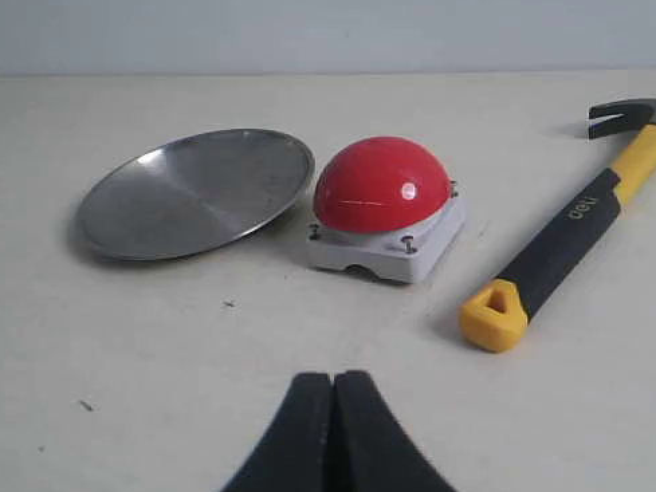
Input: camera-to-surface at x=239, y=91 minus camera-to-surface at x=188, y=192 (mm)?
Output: 195 mm
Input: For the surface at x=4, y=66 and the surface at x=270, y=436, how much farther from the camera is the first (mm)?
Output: 931 mm
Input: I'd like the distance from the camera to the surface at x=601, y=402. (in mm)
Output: 321 mm
